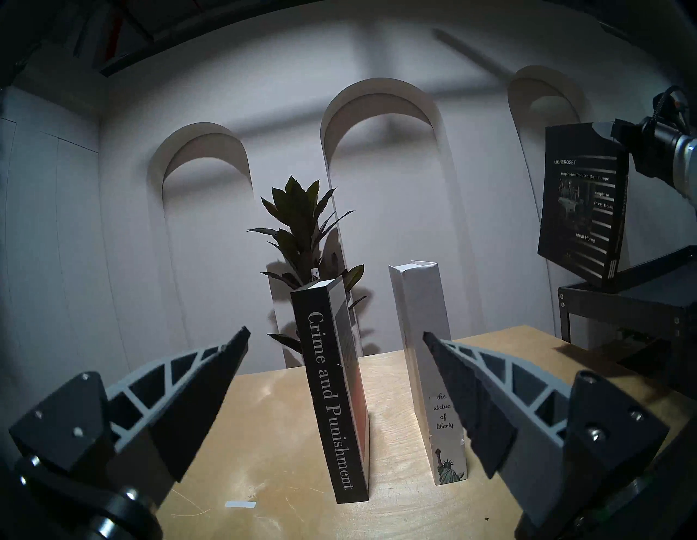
camera proximity the surface at [436, 439] vs the surface at [382, 146]	the surface at [436, 439]
lens-to-surface at [152, 90] distance	1.68 m
the surface at [152, 90] ↔ the surface at [382, 146] distance	1.79 m
the surface at [119, 339] observed depth	1.70 m
the surface at [473, 229] camera distance	1.60 m
the surface at [237, 131] depth	1.66 m
Euclidean the surface at [146, 124]–the surface at [119, 339]	1.58 m
